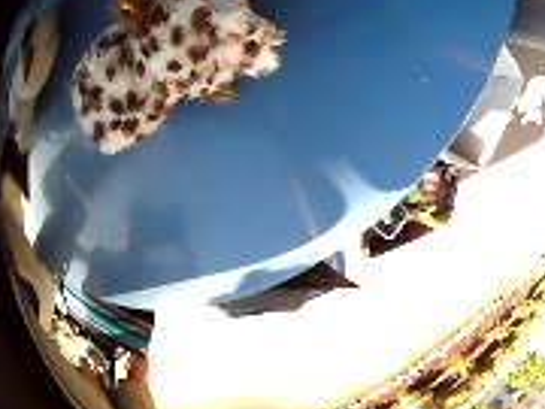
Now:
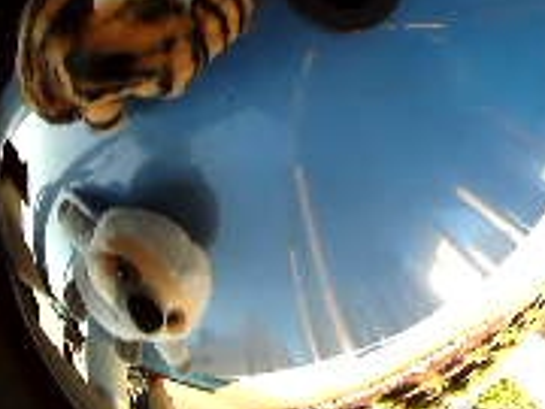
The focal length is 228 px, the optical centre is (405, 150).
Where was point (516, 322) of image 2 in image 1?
[532, 294]
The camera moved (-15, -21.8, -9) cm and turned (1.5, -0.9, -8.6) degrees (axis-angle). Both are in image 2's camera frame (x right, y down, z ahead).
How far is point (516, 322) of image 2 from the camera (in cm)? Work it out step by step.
Match in image 1: (532, 294)
Lens distortion: too large to triangulate
Depth ≈ 451.6 cm
